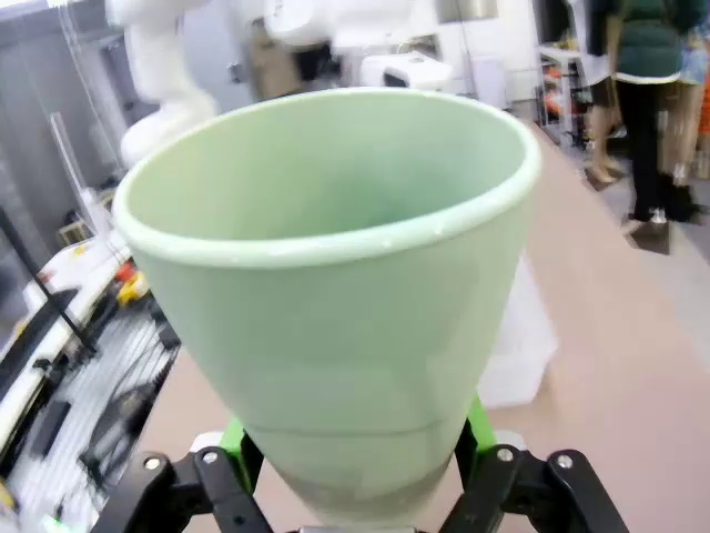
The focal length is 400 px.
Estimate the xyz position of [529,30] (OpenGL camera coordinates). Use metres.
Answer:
(1.634, 2.348, -3.054)

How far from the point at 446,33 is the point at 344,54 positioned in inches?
137.04

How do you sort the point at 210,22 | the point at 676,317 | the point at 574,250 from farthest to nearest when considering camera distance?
the point at 210,22
the point at 574,250
the point at 676,317

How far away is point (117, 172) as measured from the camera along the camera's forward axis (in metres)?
2.930

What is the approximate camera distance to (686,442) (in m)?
0.231

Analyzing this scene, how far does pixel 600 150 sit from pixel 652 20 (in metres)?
0.983

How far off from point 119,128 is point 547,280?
13.228ft

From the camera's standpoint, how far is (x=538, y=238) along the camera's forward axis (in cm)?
48.3

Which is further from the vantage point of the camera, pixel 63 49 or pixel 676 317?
pixel 63 49

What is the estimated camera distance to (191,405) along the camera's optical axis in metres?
0.416

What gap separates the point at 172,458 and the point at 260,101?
150.99 inches

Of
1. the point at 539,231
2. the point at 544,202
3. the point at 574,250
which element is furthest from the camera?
the point at 544,202

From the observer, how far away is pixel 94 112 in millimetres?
2660

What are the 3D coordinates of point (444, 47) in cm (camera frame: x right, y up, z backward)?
(79.8, 210.7, -318.9)

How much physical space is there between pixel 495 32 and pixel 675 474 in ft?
12.841

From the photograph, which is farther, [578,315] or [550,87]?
[550,87]

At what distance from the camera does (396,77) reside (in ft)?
1.164

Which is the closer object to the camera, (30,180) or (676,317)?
(676,317)

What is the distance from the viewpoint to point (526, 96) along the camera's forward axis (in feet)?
11.285

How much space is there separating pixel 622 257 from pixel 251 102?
3690 mm

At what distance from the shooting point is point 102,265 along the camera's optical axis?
1021 millimetres

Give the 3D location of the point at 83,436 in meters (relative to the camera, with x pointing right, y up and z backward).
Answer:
(-0.513, -0.295, -0.600)

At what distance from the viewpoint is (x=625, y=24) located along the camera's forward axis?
112.5cm
